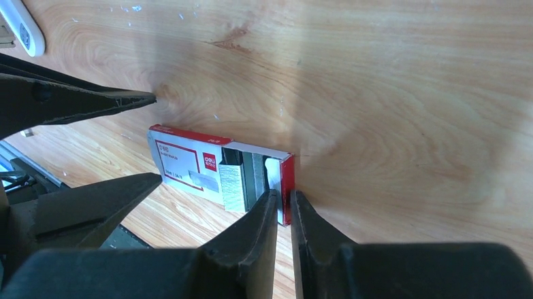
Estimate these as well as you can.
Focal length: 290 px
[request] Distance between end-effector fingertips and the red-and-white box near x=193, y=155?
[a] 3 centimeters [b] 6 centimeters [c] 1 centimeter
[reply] b
